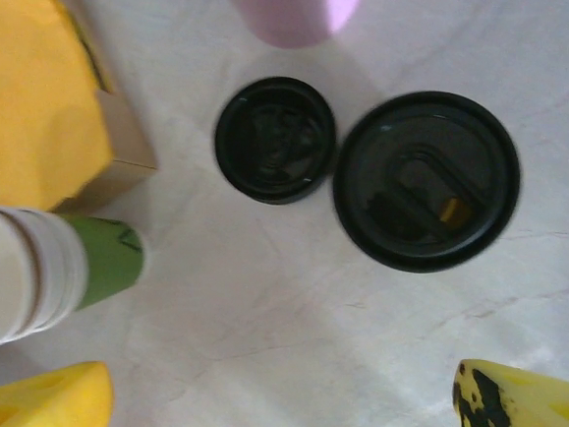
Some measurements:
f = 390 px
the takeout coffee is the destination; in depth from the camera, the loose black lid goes closer
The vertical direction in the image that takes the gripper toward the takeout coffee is up.
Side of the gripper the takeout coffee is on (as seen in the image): right
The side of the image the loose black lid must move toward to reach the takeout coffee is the right.
